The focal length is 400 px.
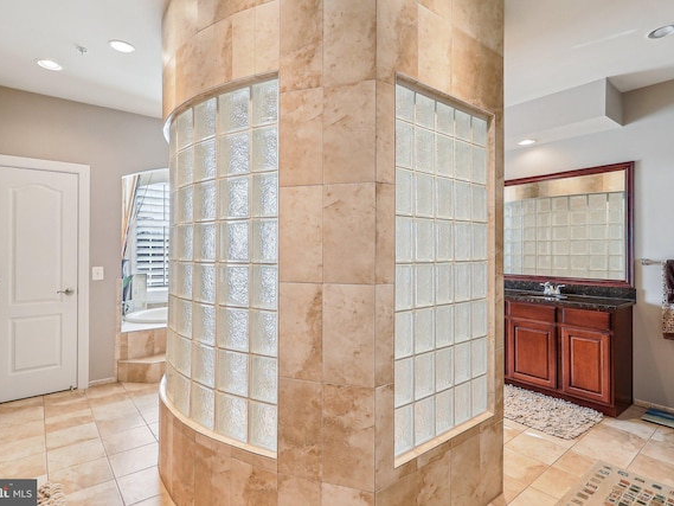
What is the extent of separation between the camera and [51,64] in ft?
9.80

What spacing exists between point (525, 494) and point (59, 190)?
4257 mm

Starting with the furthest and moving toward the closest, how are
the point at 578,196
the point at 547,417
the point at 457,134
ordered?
1. the point at 578,196
2. the point at 547,417
3. the point at 457,134

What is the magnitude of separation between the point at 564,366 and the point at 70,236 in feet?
14.8

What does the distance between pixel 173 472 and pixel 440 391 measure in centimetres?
145

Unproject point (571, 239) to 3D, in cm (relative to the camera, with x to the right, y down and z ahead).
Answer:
(223, -12, 383)

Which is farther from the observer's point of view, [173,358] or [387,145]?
[173,358]

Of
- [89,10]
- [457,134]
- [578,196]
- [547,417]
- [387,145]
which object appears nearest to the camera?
[387,145]

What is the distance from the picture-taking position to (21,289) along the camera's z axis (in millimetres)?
3456

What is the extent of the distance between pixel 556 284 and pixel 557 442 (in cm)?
164

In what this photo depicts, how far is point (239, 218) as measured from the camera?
1800 millimetres

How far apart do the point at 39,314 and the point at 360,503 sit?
3416mm

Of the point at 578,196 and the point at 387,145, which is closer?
the point at 387,145

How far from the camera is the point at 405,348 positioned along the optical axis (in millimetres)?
1742

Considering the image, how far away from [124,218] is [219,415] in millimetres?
3910

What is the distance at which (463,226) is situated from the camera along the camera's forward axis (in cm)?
202

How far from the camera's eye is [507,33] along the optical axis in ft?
8.50

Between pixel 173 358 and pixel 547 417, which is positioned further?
pixel 547 417

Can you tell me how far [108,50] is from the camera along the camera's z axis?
111 inches

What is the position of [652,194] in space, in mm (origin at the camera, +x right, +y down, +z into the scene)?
(2601, -480, 3332)

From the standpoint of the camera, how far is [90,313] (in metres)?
3.81

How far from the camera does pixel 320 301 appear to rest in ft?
5.25

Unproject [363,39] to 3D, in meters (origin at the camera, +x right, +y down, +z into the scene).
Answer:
(0.10, -0.82, 1.54)
